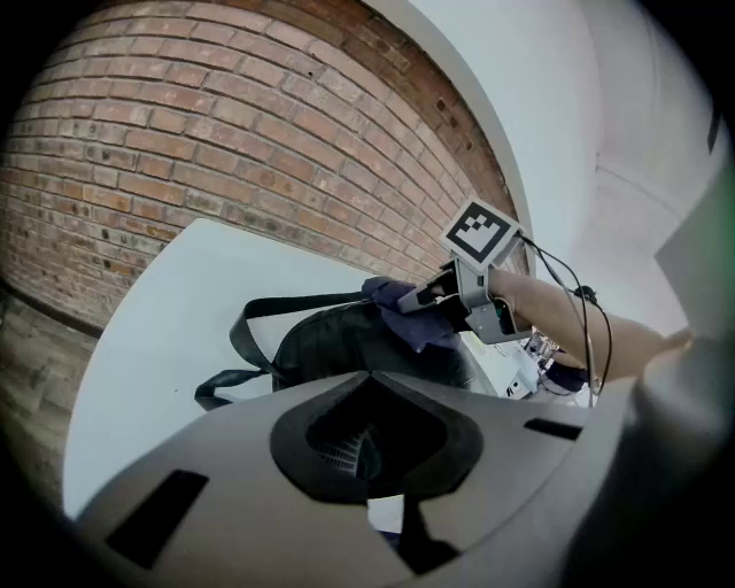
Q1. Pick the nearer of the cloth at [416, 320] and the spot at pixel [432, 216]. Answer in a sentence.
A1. The nearer to the camera, of the cloth at [416, 320] and the spot at pixel [432, 216], is the cloth at [416, 320].

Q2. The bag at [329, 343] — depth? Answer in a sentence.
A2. In camera coordinates, the bag at [329, 343] has a depth of 9.3 inches.

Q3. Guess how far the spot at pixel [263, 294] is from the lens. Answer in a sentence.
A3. From where the picture was taken, the spot at pixel [263, 294] is about 11.5 inches away.

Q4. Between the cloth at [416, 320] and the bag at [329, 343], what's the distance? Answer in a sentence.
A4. The distance of the cloth at [416, 320] from the bag at [329, 343] is about 5.1 inches.

